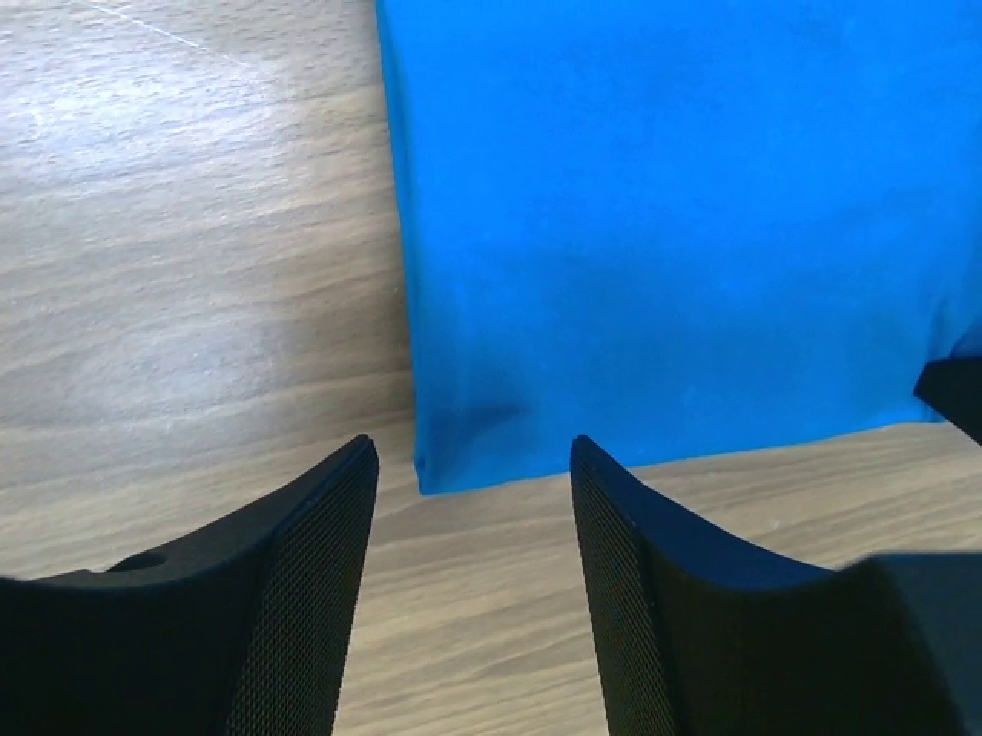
How far ahead along the tool axis is the blue cloth at column 691, row 218 from the TCP?
a: 50 millimetres
b: 6 millimetres
c: 12 millimetres
d: 25 millimetres
a
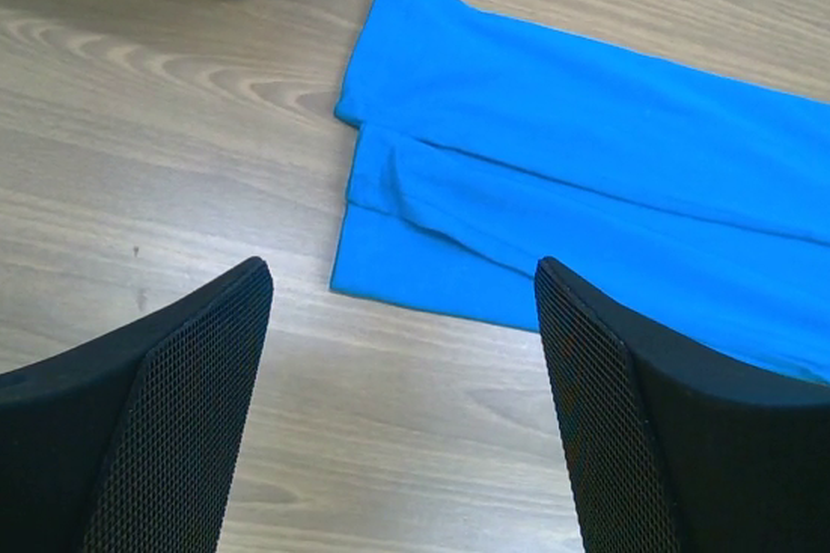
How far ahead along the tool axis is the blue cloth at column 729, row 207 from the TCP?
a: 78 millimetres
b: 160 millimetres
c: 326 millimetres
d: 667 millimetres
b
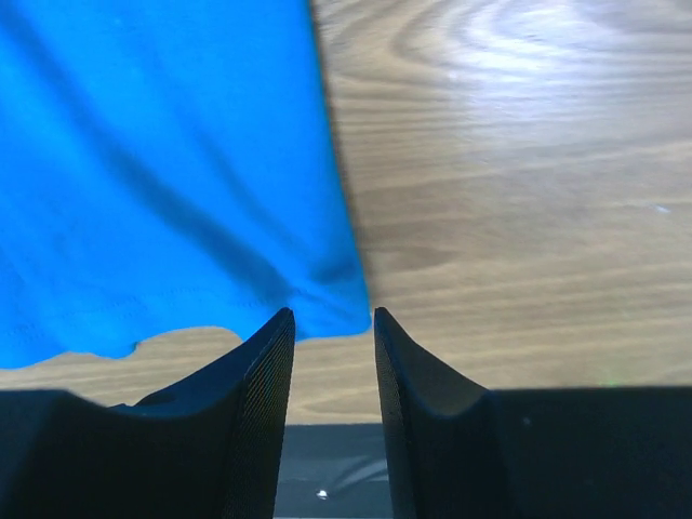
How far ahead along the tool axis is the blue cloth at column 171, row 197 from the TCP?
a: 52 millimetres
b: 22 millimetres
c: 34 millimetres
c
